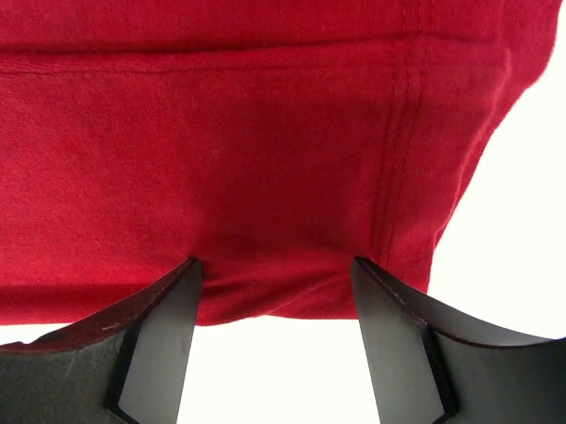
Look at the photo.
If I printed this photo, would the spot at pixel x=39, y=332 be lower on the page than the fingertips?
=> Yes
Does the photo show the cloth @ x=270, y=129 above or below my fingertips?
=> Above
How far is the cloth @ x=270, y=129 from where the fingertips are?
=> About 62 millimetres
